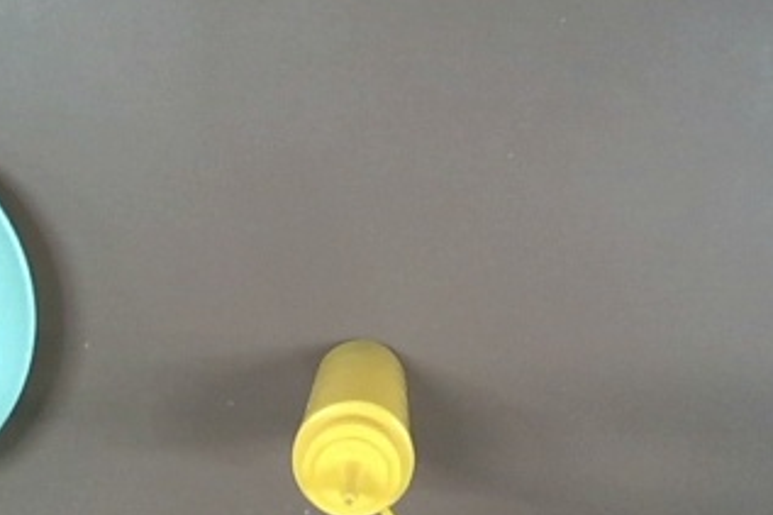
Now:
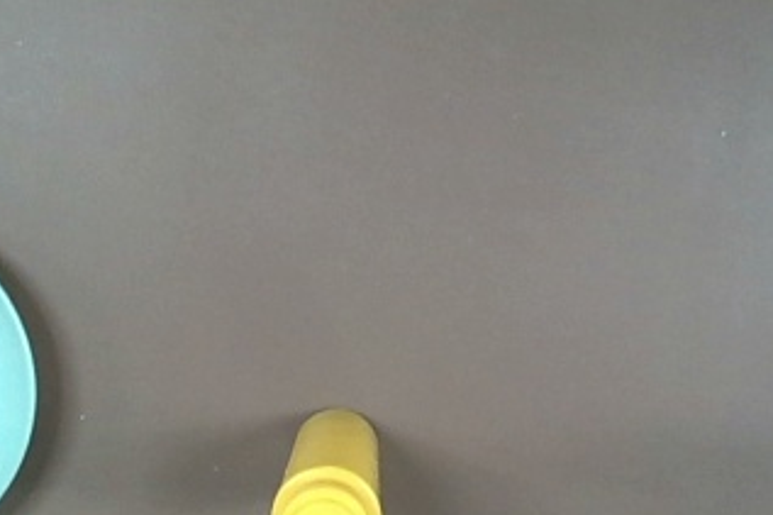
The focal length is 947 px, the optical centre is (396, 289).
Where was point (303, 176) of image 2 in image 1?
[328, 84]
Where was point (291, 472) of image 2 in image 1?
[314, 407]
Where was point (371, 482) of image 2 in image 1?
[403, 419]
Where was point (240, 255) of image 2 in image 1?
[258, 170]
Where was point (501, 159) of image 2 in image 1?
[546, 68]
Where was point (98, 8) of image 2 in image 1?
out of view
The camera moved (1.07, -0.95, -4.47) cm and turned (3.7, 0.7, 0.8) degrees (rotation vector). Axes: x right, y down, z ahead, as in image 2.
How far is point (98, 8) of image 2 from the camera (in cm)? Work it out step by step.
Same point in image 1: out of view, so can't triangulate
Estimated depth ≈ 51.8 cm
